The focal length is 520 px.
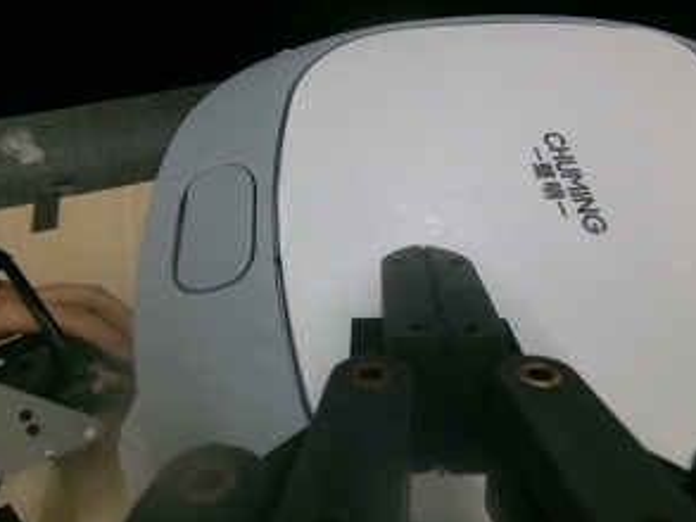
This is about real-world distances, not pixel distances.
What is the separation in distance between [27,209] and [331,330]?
469mm

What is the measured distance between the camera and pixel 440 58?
175 millimetres

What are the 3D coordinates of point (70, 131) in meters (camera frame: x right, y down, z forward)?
(-0.781, -0.365, 1.494)

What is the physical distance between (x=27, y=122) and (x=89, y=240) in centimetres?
133.8

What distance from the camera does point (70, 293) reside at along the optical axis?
0.306m

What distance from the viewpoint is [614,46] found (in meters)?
0.177

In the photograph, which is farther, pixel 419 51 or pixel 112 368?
pixel 112 368

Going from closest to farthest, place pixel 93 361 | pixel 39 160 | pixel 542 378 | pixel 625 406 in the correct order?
1. pixel 542 378
2. pixel 625 406
3. pixel 93 361
4. pixel 39 160

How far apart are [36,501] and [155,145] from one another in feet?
4.139

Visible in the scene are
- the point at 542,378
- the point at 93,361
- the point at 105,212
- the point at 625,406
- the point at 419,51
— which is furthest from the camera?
the point at 105,212

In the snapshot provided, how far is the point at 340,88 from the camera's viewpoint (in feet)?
0.545

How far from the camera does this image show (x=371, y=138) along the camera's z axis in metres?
0.149

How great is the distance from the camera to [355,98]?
16.3 centimetres

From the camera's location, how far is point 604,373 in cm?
9.4

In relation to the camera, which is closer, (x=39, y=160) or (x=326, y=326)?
(x=326, y=326)

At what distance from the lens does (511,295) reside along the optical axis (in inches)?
4.20

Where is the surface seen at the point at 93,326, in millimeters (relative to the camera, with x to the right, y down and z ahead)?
(-139, 36, 291)

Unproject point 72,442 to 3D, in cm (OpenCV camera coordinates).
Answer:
(-12.8, 8.5, 24.8)

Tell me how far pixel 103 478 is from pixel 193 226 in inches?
10.82

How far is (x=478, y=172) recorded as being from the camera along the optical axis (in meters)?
0.138

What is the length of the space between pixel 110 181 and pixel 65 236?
1.017 m

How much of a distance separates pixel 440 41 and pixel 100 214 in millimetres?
381

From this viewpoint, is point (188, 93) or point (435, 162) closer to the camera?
point (435, 162)
